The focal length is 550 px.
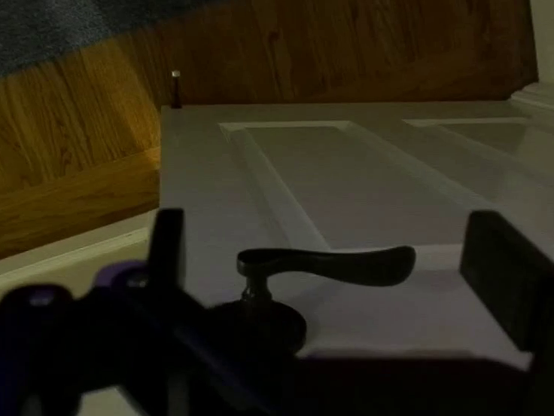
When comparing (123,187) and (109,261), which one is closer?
(109,261)

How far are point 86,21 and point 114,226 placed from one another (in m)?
0.452

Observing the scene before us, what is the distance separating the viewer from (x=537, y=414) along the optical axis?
77 millimetres

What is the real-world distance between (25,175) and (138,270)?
1196 millimetres

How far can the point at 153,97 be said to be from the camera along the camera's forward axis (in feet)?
3.907

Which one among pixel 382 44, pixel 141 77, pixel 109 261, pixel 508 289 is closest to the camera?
pixel 508 289

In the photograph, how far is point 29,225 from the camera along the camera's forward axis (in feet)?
4.030

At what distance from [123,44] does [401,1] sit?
618mm

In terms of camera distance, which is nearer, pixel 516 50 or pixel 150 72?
pixel 150 72

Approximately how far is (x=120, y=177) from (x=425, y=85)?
73.9 cm

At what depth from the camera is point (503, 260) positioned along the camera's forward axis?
0.148m

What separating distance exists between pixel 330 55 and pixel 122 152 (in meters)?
0.518

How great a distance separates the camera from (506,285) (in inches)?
5.76

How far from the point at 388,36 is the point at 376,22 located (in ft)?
0.141

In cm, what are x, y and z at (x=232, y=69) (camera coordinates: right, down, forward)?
(-10.0, -30.6, 120.8)

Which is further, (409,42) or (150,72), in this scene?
(409,42)

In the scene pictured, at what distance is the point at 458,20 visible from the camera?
1285 mm

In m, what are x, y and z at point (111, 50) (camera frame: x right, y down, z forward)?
(-0.352, -0.336, 1.137)

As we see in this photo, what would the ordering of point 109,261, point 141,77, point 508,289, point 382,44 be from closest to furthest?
point 508,289 < point 109,261 < point 141,77 < point 382,44

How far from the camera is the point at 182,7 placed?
1131mm

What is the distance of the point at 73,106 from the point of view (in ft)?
3.803

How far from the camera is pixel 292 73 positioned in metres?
1.241

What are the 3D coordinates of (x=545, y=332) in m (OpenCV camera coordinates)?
(0.045, 0.021, 0.100)
